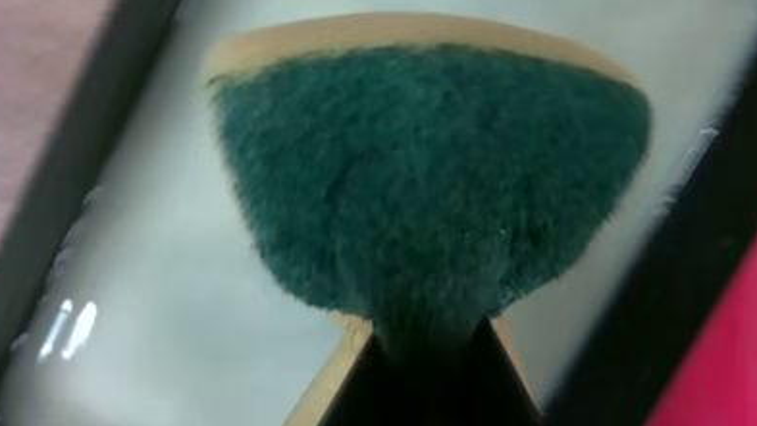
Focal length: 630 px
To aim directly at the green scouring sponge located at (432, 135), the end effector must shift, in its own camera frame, up.
